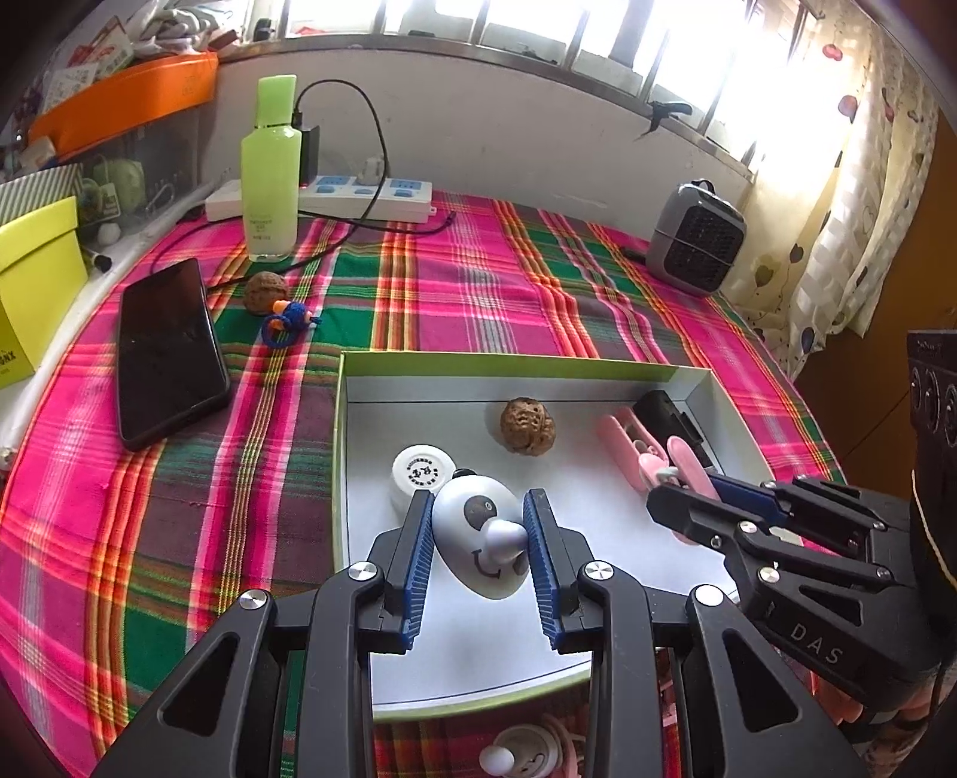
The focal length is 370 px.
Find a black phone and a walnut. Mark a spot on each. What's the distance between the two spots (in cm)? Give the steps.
Black phone: pixel (171, 368), depth: about 15.4 cm
Walnut: pixel (526, 422), depth: about 17.0 cm
Gap across the image: about 19.9 cm
Depth gap = 17.0 - 15.4 = 1.6 cm
Straight-line distance = sqrt(gap across the image^2 + depth gap^2) = sqrt(19.9^2 + 1.6^2) = 20.0 cm
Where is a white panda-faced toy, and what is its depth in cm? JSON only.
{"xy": [479, 536], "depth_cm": 10.4}
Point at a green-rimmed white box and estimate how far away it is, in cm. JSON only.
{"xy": [479, 652], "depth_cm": 12.1}
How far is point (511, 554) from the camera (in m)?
0.102
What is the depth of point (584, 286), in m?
0.321
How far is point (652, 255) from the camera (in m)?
0.385
